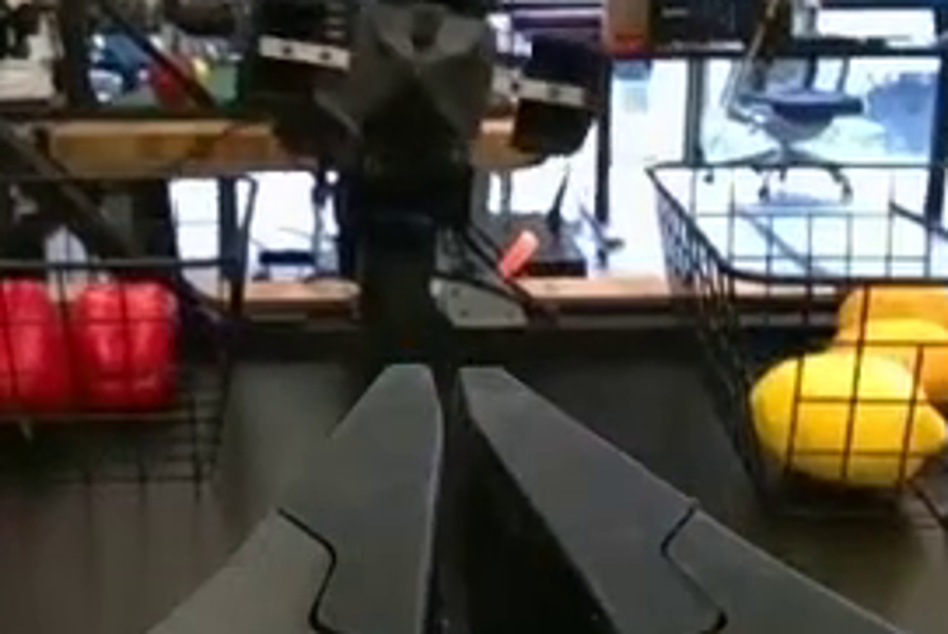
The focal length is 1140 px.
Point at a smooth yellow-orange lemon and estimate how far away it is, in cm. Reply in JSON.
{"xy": [848, 429], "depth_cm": 54.1}
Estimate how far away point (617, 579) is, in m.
0.066
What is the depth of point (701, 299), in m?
0.818
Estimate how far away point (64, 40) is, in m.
2.242
